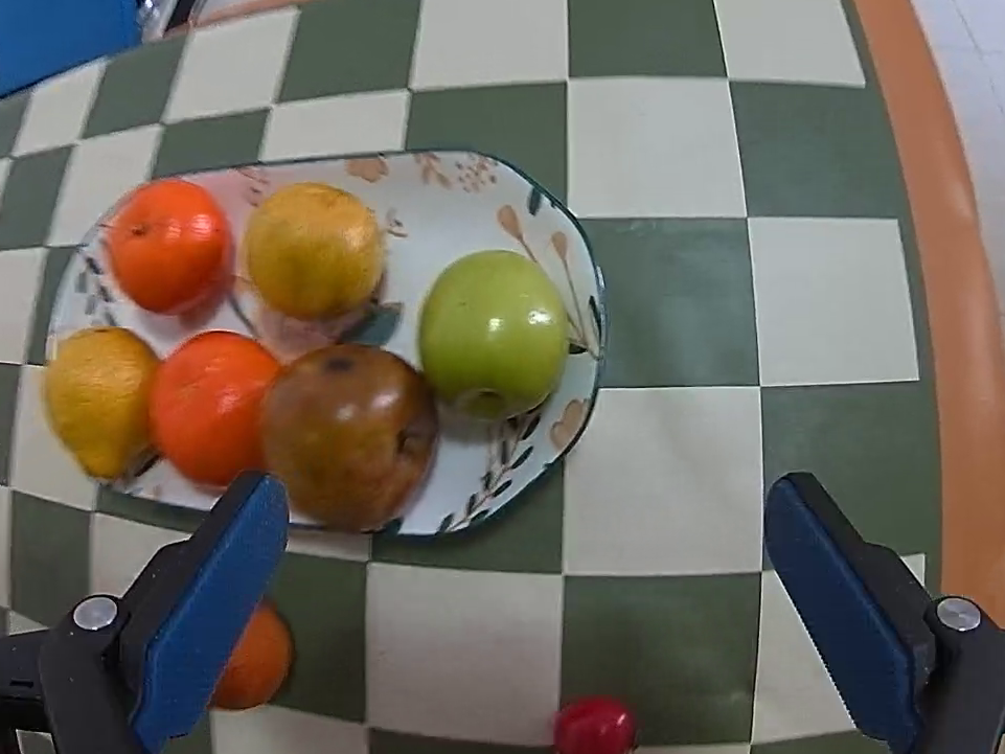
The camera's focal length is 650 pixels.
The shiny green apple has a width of 5.0 centimetres.
